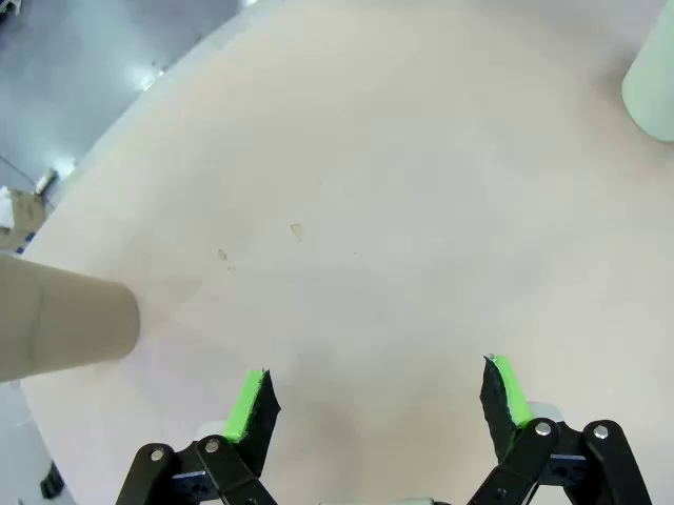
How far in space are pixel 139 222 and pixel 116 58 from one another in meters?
1.93

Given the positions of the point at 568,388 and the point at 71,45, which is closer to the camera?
the point at 568,388

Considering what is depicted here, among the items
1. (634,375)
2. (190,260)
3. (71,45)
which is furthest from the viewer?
(71,45)

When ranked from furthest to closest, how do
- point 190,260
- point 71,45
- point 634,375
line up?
point 71,45 → point 190,260 → point 634,375

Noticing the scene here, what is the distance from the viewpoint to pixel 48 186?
1.56 metres

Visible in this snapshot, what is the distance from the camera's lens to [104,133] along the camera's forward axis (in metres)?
1.49

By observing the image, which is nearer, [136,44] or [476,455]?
[476,455]

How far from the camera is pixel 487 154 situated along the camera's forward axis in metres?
0.24

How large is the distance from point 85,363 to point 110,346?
0.03 metres

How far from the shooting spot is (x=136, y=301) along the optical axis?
279 millimetres

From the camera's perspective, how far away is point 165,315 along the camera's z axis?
27.2cm

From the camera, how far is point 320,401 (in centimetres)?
24.0

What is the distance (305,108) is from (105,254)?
211 millimetres

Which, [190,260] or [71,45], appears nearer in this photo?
[190,260]

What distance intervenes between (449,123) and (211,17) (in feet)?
5.67

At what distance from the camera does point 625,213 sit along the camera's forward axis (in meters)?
0.21

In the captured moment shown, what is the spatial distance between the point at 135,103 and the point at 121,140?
59.10 inches

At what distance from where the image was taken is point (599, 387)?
0.665ft

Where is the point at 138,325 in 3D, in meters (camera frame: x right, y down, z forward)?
(-0.161, 0.052, 0.274)

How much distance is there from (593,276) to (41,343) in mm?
348

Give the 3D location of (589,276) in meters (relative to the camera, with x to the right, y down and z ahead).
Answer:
(0.164, 0.010, 0.214)

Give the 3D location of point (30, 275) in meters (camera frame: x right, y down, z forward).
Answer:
(-0.184, 0.009, 0.173)

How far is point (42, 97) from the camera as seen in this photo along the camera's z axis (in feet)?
5.57
